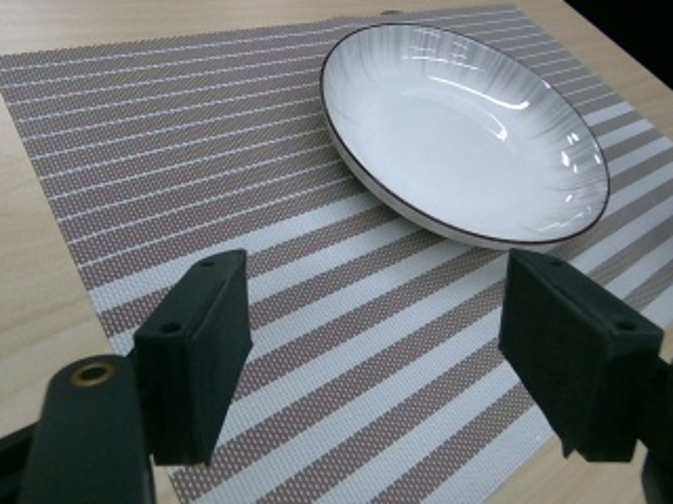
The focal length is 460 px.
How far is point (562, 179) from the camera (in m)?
0.29
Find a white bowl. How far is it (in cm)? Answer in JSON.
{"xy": [465, 141], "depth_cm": 30.4}
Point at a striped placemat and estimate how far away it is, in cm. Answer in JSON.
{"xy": [190, 169], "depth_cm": 23.4}
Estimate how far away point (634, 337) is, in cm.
6.8
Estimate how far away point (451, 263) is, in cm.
24.6
